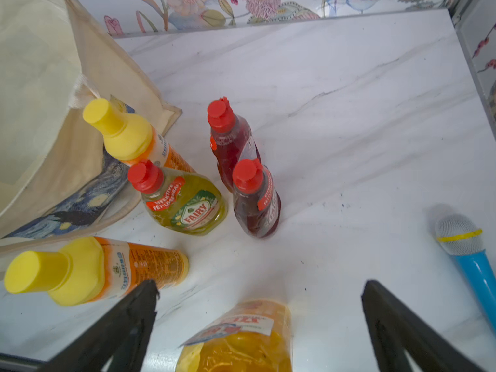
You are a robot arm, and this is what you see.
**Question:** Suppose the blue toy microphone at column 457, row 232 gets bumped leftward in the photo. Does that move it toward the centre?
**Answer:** yes

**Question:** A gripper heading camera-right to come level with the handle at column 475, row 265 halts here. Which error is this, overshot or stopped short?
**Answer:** stopped short

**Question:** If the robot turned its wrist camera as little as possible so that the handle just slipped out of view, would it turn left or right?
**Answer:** left

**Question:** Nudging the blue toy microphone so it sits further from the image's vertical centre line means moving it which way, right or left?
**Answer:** right

